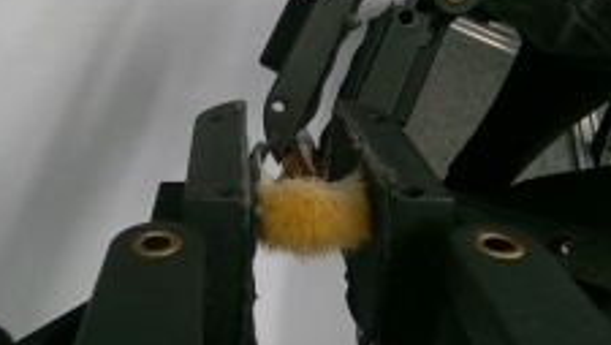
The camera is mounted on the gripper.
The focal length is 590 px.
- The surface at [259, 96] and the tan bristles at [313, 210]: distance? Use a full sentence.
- The distance from the surface at [259, 96] to the tan bristles at [313, 210] is 21.0cm.
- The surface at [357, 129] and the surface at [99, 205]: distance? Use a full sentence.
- The distance from the surface at [357, 129] to the surface at [99, 205] is 16.4cm.
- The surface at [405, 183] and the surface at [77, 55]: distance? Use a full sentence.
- The distance from the surface at [405, 183] to the surface at [77, 55] is 21.9cm.
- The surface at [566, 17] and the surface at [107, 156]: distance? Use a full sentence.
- The distance from the surface at [566, 17] to the surface at [107, 156] is 21.6cm.
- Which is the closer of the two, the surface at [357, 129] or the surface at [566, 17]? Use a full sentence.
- For the surface at [357, 129] versus the surface at [566, 17], closer to the camera is the surface at [357, 129].
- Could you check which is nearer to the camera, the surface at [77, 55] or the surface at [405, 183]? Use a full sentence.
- Looking at the surface at [77, 55] and the surface at [405, 183], what sits nearer the lens is the surface at [405, 183].
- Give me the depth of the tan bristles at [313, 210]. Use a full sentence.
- Looking through the camera, the tan bristles at [313, 210] is about 8.6cm away.
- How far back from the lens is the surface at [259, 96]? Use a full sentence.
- Relative to the camera, the surface at [259, 96] sits at a depth of 29.0cm.
